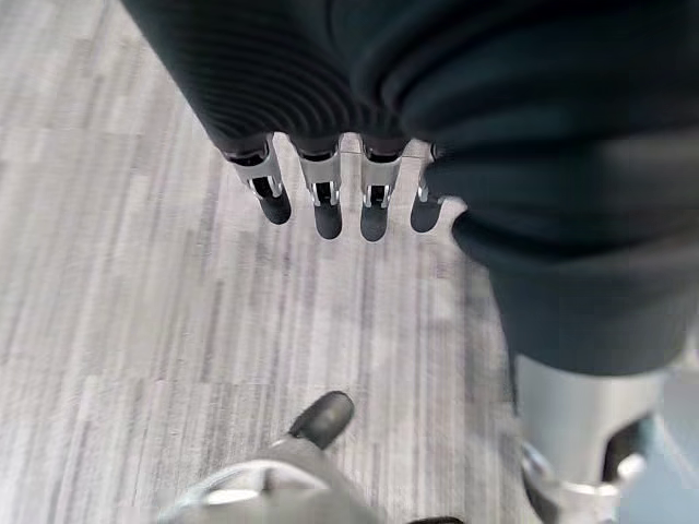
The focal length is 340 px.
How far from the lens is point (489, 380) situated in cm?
55.3

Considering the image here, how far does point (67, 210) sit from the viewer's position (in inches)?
23.21

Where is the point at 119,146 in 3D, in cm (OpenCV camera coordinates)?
(-43.1, -24.4, 61.8)

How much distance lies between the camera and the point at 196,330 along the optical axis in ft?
1.82

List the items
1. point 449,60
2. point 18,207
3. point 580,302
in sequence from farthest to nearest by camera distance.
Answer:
1. point 18,207
2. point 580,302
3. point 449,60

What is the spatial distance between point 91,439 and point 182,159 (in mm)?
476

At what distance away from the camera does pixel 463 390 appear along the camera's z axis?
1.797 feet

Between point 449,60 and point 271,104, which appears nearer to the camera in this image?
point 449,60

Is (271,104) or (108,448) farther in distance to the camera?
(108,448)

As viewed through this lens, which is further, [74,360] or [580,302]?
[74,360]

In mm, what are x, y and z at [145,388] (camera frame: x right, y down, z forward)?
(-329, 165, 530)

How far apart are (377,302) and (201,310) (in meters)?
0.29

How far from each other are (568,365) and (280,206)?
148 millimetres

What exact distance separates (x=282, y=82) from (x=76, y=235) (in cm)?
69.9

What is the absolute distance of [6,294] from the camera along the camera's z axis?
552 mm

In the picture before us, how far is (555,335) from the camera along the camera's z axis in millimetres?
73

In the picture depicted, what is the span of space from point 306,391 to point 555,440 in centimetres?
49.0

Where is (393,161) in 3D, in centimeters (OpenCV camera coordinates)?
(1.3, -4.5, 12.8)

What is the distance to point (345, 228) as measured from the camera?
0.60 meters

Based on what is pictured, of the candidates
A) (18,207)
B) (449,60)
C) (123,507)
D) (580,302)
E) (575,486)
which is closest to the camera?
(449,60)

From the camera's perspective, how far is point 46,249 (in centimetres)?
57.3

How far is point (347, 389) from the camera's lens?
54.1cm

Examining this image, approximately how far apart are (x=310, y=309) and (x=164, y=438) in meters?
0.29
